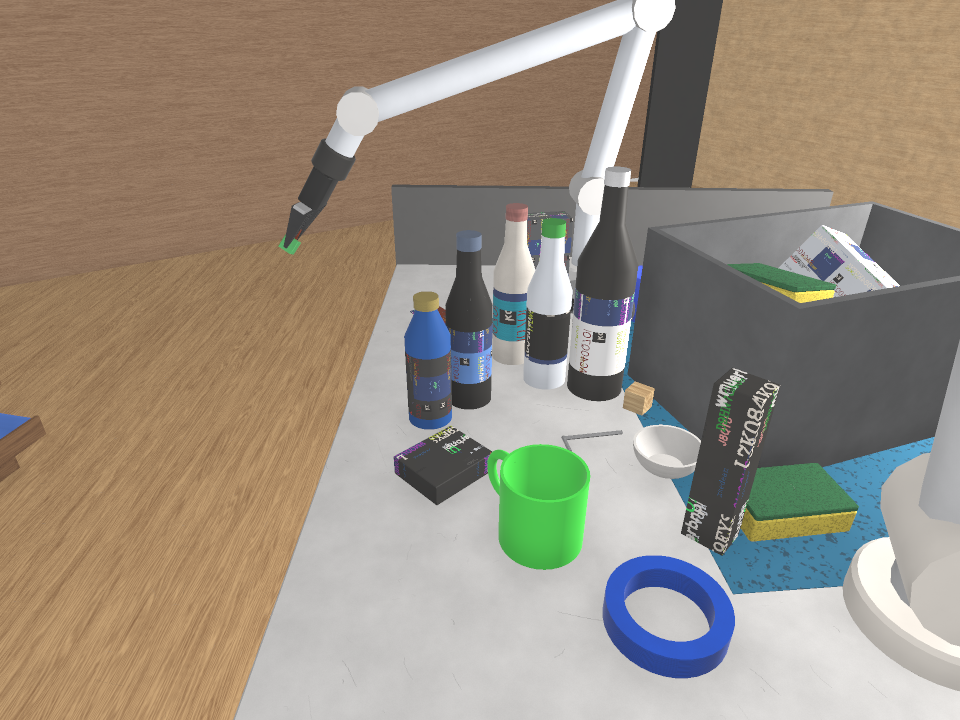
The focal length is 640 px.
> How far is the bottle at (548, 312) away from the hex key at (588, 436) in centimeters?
16.9 centimetres.
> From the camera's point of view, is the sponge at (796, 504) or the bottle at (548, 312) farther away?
The bottle.
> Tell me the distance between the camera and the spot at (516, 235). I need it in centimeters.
86.7 centimetres.
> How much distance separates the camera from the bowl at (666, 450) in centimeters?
76.2 centimetres.
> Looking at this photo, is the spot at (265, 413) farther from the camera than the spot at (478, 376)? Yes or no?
Yes.
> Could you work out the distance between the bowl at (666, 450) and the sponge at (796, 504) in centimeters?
15.8 centimetres.
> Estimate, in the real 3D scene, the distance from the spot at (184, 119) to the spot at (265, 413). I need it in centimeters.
199.3 centimetres.
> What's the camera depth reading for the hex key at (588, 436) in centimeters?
79.3 centimetres.
